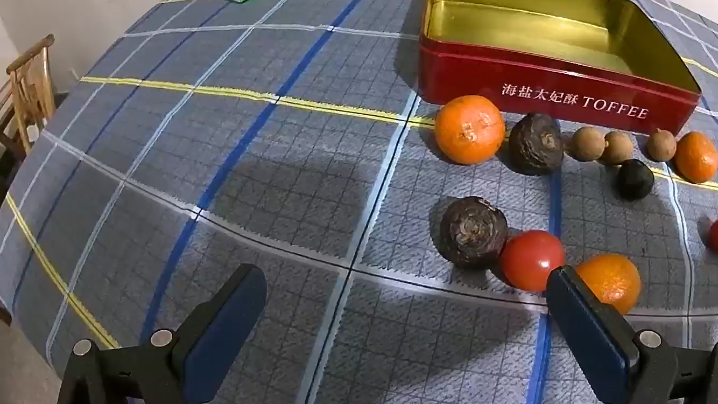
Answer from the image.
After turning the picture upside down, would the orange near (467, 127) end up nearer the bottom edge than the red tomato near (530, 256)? yes
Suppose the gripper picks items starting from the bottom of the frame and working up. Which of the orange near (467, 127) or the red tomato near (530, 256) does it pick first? the red tomato
